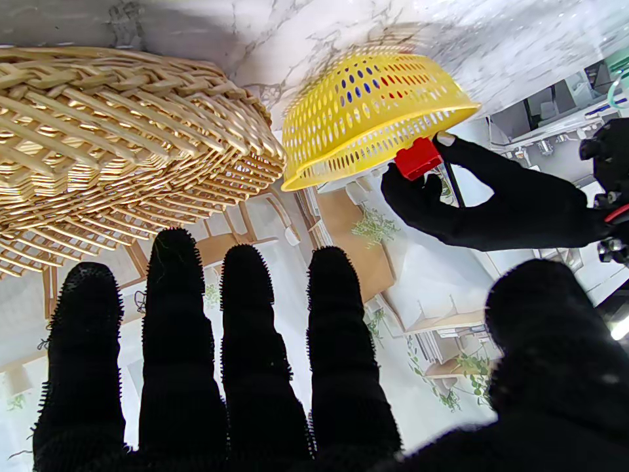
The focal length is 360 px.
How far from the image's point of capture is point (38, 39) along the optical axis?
0.14 meters

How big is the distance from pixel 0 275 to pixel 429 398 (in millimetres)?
1083

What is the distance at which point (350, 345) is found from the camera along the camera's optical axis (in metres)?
0.11

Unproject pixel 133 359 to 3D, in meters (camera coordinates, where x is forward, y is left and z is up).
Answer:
(0.584, 0.314, -0.216)

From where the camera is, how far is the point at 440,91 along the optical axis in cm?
30.1

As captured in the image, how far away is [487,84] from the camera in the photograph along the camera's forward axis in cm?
57.6

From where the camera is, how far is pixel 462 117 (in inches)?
14.30

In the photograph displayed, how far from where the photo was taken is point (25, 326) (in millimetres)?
512

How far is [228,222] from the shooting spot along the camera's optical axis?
0.80 metres

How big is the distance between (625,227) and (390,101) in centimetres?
20.2

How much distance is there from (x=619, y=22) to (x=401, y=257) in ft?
2.44

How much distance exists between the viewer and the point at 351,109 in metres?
0.28

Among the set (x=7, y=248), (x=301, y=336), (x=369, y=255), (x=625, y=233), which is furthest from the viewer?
(x=369, y=255)

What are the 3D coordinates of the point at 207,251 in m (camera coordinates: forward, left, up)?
(0.736, 0.228, -0.033)

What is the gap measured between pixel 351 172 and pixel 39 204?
323 millimetres

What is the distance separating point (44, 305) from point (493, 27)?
0.71m

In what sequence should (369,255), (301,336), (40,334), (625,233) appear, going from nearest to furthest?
(625,233) < (40,334) < (301,336) < (369,255)

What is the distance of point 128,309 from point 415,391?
81.6 centimetres

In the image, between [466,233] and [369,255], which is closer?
[466,233]

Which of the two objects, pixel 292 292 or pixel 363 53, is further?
pixel 292 292

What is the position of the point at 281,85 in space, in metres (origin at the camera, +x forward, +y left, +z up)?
(0.293, 0.028, 0.123)

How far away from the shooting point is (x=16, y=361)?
1.609ft

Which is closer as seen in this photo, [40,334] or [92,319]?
[92,319]
